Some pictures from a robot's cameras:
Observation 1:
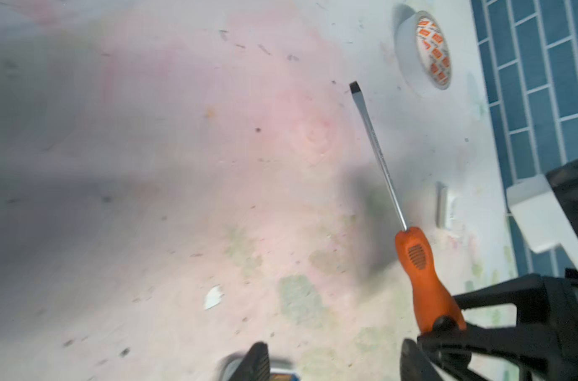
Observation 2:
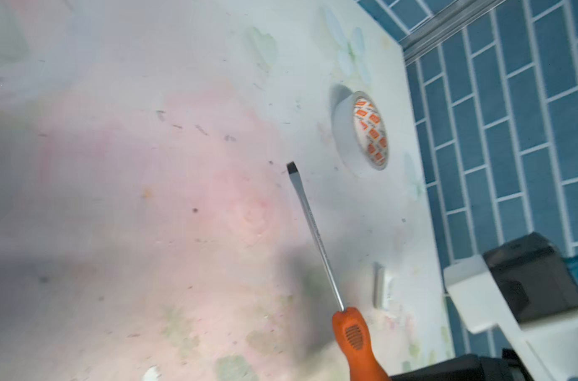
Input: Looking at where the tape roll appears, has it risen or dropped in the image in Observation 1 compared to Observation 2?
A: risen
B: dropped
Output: A: risen
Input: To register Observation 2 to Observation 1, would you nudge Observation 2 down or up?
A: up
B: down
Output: A: up
